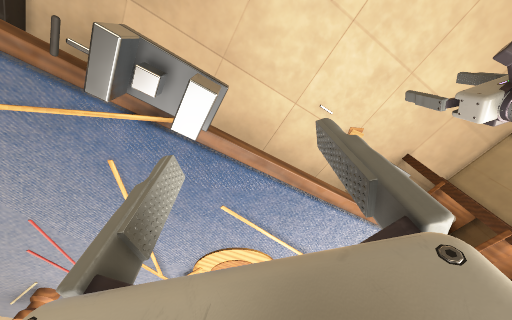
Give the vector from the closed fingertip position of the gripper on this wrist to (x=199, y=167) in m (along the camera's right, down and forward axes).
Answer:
(-0.165, 0.030, 0.451)

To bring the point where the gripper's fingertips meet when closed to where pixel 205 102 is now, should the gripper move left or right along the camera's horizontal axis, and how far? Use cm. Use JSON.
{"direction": "left", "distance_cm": 9.4}

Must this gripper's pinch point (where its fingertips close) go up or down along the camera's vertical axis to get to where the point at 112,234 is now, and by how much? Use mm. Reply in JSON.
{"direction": "down", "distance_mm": 39}

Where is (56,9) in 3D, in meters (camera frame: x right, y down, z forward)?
(-0.954, -0.720, 0.934)

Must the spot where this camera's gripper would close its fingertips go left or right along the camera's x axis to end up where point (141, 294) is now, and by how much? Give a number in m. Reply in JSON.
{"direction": "left", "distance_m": 0.020}

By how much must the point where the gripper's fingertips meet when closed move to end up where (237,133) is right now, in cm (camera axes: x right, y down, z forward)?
(-11.8, -17.3, 117.9)

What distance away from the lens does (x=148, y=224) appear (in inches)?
4.01

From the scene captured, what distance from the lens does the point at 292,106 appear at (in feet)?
4.078

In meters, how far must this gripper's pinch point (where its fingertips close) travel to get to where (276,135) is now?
1.221

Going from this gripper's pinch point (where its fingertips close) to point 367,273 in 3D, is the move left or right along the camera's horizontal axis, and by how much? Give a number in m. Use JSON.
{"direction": "right", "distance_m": 0.029}

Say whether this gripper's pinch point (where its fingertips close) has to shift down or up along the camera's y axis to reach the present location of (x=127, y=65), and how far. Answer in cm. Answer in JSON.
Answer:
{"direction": "up", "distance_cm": 18.2}

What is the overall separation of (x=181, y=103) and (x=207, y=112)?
2.08 inches

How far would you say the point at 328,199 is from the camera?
28.52 inches

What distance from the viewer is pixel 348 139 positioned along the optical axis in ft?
0.339

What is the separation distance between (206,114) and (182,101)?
0.170ft

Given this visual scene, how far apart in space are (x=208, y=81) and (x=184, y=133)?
12.4 centimetres

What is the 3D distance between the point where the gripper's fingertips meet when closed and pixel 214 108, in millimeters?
362

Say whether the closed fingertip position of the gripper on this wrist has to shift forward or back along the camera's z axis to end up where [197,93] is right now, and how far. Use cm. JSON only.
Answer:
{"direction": "forward", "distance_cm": 23.8}

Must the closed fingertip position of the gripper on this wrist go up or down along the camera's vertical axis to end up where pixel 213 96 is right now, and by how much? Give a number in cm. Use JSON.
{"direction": "up", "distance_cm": 11.9}

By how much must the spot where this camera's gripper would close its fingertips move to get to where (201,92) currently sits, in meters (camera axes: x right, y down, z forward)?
(-0.099, -0.125, 0.237)
